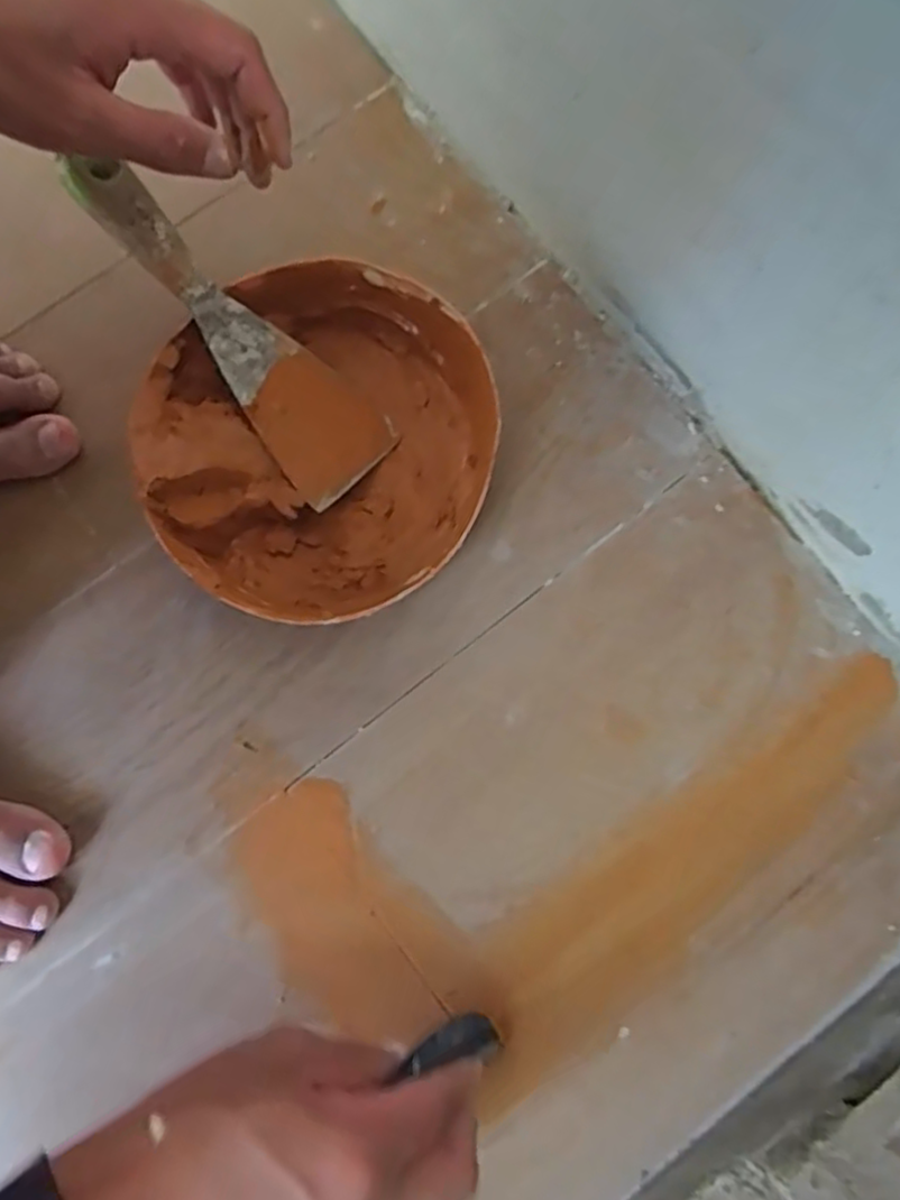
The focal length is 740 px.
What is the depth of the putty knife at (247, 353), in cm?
37.6
